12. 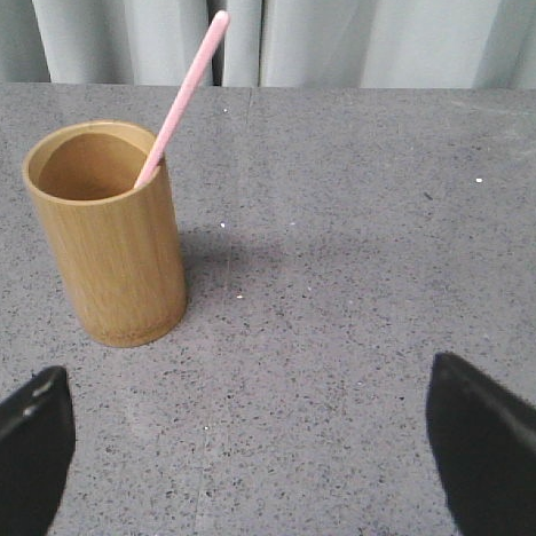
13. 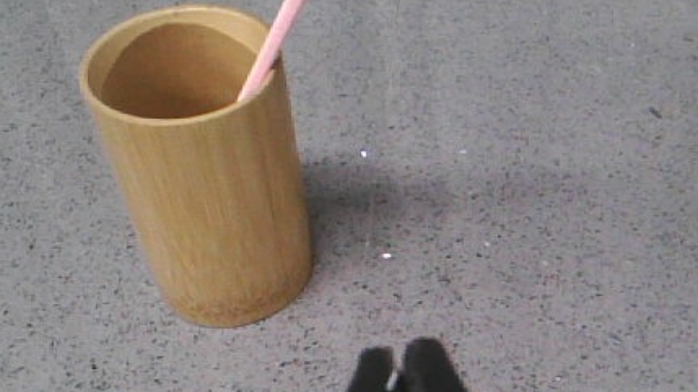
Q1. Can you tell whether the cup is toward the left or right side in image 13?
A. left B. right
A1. A. left

